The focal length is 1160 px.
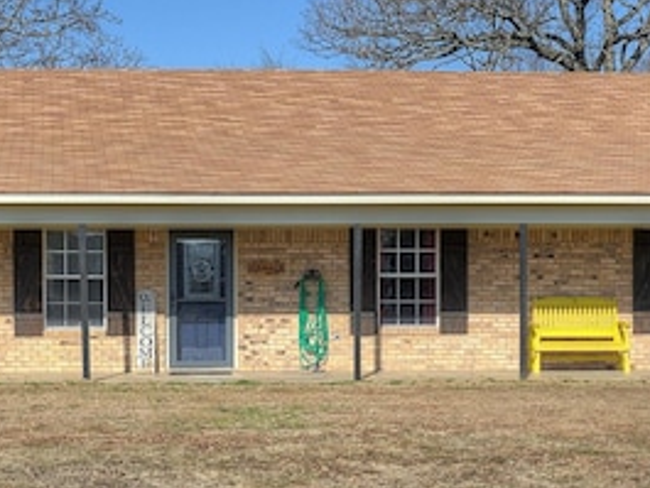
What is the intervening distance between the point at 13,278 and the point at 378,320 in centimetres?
513

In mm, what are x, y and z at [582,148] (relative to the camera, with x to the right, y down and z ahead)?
(3819, -1414, 17332)

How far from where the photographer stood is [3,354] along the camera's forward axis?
16097mm

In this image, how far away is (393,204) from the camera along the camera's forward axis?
15.3 m

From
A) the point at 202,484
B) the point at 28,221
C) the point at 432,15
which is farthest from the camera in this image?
the point at 432,15

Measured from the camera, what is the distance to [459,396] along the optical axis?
13.8 metres

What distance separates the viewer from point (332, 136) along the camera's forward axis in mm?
17505

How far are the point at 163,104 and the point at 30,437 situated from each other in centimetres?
908

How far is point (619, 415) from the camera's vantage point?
12214 mm

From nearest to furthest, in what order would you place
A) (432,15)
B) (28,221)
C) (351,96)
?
(28,221), (351,96), (432,15)

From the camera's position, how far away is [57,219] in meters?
15.1

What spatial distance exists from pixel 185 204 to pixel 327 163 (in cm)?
225

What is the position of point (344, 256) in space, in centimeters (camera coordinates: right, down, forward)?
(28, 18, 1642)

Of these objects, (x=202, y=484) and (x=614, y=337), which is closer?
(x=202, y=484)

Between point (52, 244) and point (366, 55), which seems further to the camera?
point (366, 55)

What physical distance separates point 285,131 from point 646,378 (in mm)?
6366

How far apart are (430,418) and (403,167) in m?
5.08

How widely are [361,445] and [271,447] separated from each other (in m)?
0.80

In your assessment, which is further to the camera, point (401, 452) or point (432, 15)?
point (432, 15)

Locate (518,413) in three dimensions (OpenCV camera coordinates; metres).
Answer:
(2.05, 1.80, 12.31)

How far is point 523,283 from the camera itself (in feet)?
50.5

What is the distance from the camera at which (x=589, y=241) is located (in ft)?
55.0

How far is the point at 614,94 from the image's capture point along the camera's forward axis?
769 inches
